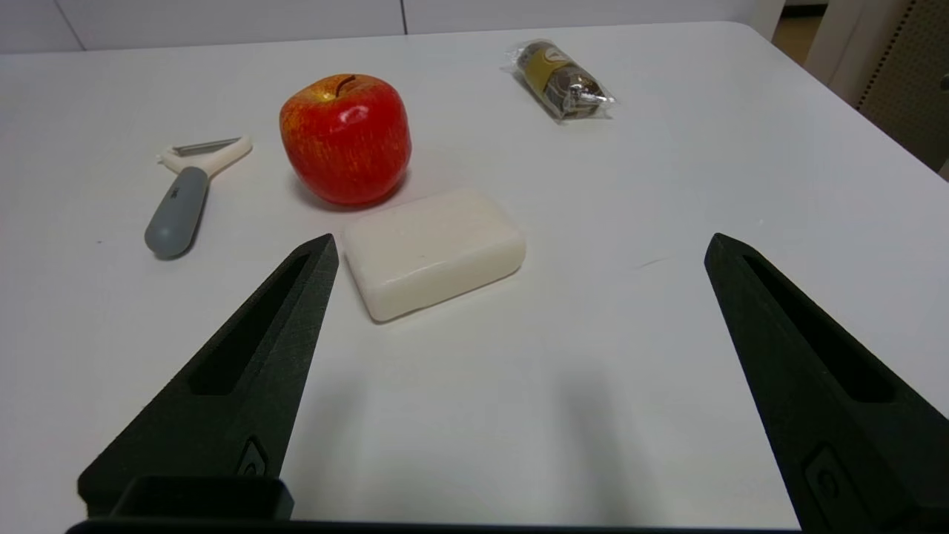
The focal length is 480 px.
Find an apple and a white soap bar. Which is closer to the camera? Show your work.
Apple: pixel (346, 139), depth ≈ 28.7 cm
White soap bar: pixel (434, 253), depth ≈ 25.8 cm
Depths: 25.8 < 28.7
Closer: white soap bar
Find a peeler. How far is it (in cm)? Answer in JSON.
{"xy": [186, 200], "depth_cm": 32.7}
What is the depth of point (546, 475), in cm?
19.9
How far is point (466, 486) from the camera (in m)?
0.198
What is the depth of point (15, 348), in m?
0.256
